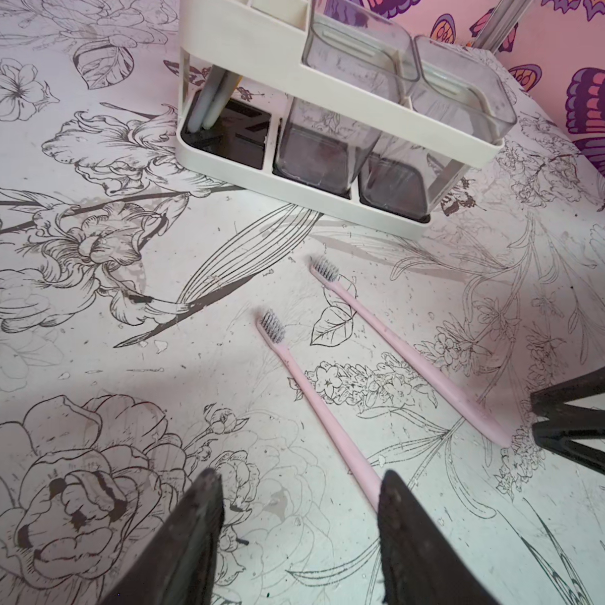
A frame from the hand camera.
The gap between the jaw tips and the toothbrush at <323, 269> is about eighteen centimetres.
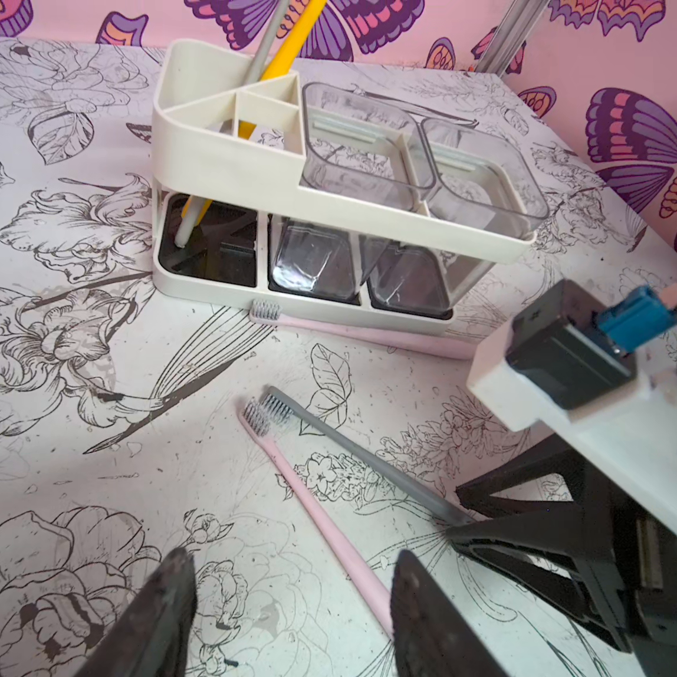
The gap between the jaw tips and the grey-bristled brush at <280, 406> is about fifteen centimetres.
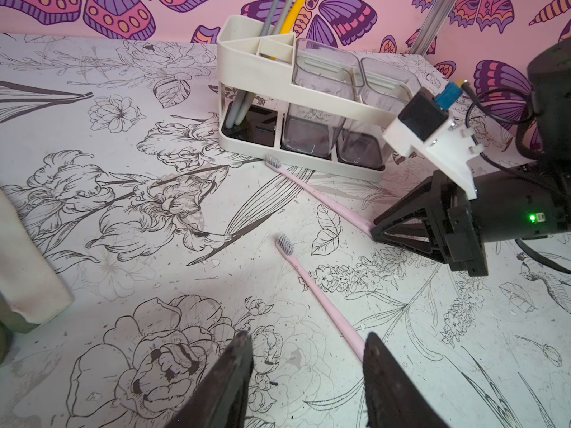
The gap between the jaw tips and the toothbrush at <283, 243> is about fourteen centimetres.
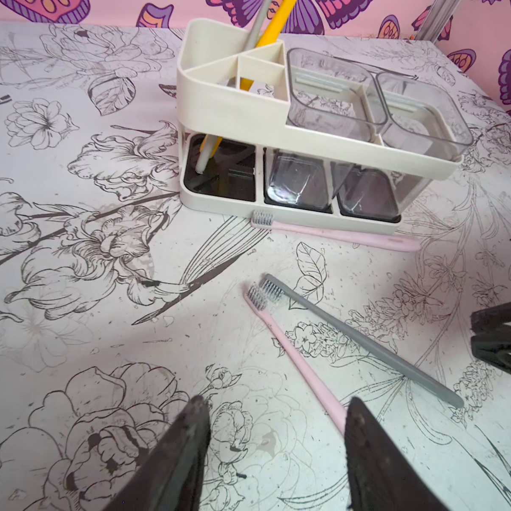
The gap between the jaw tips and the grey-bristled brush at <273, 286> is about fifteen centimetres.
